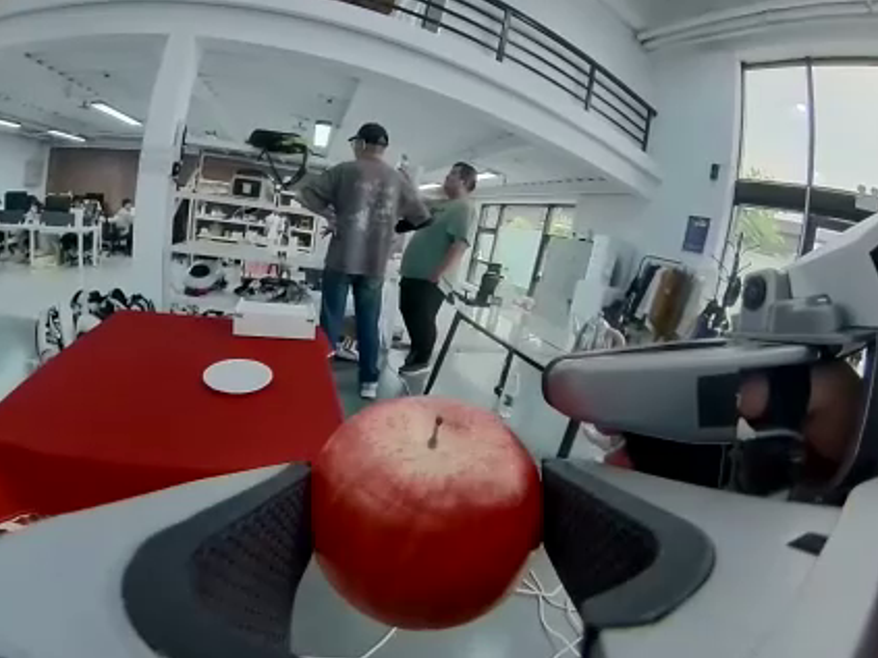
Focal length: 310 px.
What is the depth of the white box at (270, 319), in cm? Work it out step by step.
True size: about 24.4 cm
Edges: (235, 318), (316, 321)
Apparent size = sqrt((316 - 235)^2 + (321 - 318)^2) = 81 px
Depth = focal length * true size / apparent size = 310 * 24.4 / 81 = 93.4 cm
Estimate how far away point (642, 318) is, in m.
3.338
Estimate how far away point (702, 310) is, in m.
2.895
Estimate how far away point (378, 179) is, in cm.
165.4
